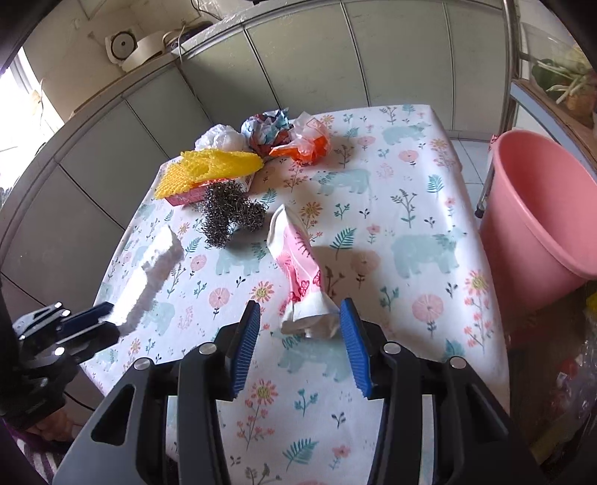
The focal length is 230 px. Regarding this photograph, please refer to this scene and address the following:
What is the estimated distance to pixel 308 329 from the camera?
14.3 cm

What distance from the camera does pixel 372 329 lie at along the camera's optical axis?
9.1 cm

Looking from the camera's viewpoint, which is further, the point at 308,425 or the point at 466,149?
the point at 466,149

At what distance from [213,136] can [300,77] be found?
2.559 feet

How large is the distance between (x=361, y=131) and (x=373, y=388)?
0.963 feet

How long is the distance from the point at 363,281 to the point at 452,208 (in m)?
0.103

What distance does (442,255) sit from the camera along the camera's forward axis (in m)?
0.155

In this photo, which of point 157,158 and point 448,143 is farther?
point 157,158

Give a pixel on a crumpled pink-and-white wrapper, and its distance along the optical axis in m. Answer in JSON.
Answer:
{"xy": [299, 268], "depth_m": 0.150}

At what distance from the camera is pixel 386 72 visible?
2.243 ft

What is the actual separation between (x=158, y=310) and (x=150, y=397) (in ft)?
0.669

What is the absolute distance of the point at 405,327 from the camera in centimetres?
13.9

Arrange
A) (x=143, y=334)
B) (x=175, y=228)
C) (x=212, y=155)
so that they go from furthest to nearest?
(x=175, y=228)
(x=143, y=334)
(x=212, y=155)

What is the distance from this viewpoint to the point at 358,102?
842 millimetres

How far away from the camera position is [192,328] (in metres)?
0.192

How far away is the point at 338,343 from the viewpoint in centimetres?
14.8

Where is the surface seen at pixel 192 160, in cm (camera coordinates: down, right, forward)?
(-8.1, -10.2, 19.1)

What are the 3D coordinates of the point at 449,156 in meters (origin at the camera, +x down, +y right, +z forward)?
(-0.098, 0.163, 0.199)
